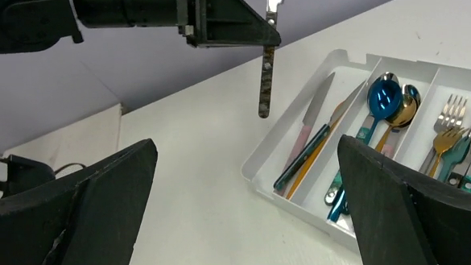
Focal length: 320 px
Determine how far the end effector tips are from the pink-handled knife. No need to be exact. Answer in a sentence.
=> It's 34cm.
